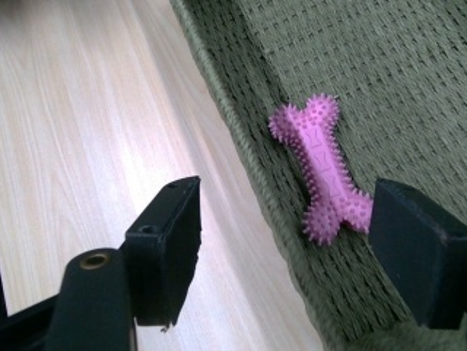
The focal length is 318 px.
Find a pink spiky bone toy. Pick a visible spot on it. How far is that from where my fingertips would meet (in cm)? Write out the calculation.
Where the fingertips would meet: at (280, 194), depth ≈ 11.2 cm
Pink spiky bone toy: at (322, 172), depth ≈ 24.2 cm
Forward = object depth - fingertip depth = 24.2 - 11.2 = 13.0 cm
Right of the fingertips ≈ 4.2 cm
Down from the fingertips ≈ -0.9 cm
Total distance = √(forward² + right² + down²) = √(13.0² + 4.2² + (-0.9)²) = 13.7 cm
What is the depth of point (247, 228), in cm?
26.9
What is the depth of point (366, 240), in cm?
25.1
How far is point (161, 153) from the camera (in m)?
0.298
